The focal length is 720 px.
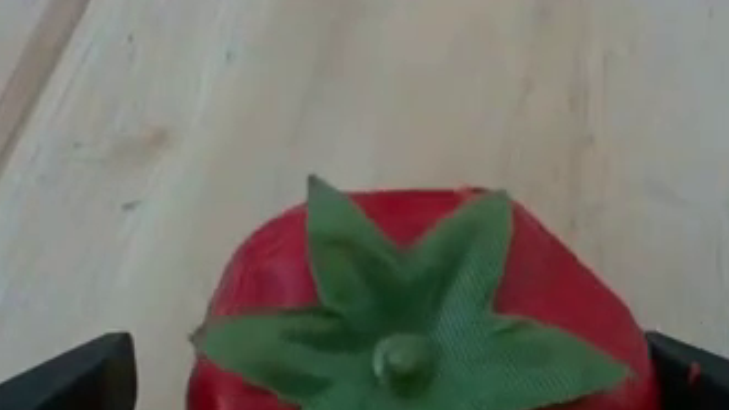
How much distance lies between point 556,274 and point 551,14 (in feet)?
0.381

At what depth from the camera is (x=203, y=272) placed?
0.152m

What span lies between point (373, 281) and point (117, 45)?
0.129 meters

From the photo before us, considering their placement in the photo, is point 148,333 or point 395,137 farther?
point 395,137

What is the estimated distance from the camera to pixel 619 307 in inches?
3.73

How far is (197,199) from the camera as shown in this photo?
162mm

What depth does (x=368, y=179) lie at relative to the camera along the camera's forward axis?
16.5 cm

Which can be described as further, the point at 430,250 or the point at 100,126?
the point at 100,126

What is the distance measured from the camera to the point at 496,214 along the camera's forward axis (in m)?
0.095

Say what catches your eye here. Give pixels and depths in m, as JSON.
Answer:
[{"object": "tomato", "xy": [412, 406], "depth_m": 0.080}]

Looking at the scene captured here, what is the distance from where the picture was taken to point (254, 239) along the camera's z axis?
9.7 centimetres

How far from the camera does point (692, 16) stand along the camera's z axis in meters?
0.191

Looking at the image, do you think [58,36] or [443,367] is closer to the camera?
[443,367]

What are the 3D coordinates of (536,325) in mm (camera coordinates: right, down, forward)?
(20, 14, 85)

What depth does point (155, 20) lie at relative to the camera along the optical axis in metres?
0.191

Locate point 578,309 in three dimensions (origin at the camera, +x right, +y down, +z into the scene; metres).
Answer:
(0.027, 0.013, 0.091)

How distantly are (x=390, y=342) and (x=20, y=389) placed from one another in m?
0.043

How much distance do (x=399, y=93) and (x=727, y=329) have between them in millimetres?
89
